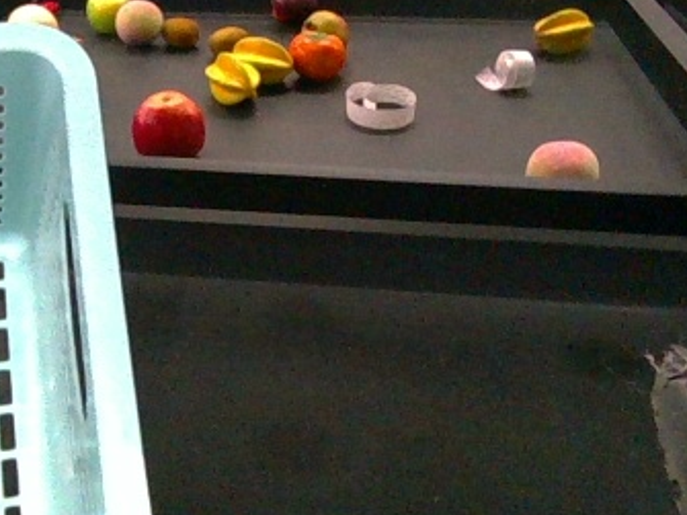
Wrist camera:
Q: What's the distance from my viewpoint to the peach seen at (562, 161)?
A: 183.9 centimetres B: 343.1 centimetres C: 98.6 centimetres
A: C
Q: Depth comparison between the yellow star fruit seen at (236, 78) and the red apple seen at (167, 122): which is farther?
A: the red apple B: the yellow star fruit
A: B
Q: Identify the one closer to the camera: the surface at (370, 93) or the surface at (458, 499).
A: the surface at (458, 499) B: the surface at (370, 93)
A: A
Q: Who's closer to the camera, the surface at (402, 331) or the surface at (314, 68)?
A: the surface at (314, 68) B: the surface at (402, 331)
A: B
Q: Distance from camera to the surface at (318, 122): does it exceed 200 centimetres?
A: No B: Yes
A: A
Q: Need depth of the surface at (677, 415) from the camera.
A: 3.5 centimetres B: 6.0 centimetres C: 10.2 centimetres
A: C
